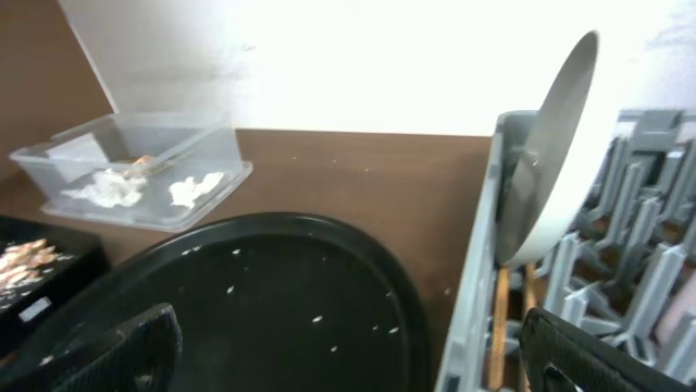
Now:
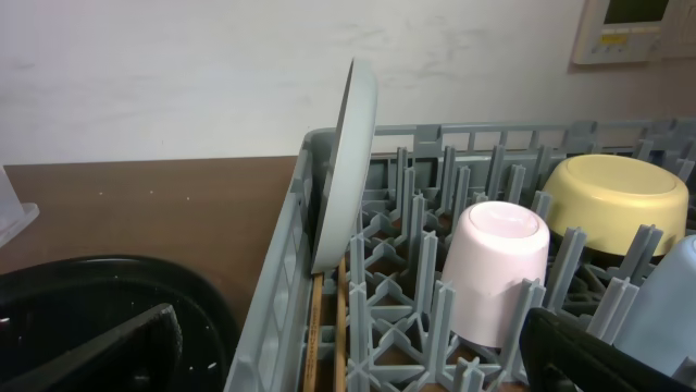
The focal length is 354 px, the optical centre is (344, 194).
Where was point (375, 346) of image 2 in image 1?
hidden
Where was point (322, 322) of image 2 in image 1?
[506, 317]
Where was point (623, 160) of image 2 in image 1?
out of view
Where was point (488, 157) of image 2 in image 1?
out of view
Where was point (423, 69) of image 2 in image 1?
[658, 36]
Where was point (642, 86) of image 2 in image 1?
out of view
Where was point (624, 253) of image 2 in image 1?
out of view
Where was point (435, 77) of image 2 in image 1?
[675, 47]
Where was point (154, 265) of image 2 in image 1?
[342, 228]
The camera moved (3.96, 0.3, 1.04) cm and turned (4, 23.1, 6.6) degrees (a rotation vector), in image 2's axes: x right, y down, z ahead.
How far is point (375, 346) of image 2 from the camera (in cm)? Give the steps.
In image 1: hidden, so can't triangulate
Depth by eye: about 27.2 cm
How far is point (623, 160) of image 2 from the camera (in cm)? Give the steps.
In image 1: out of view, so can't triangulate
Depth by eye: about 34.0 cm
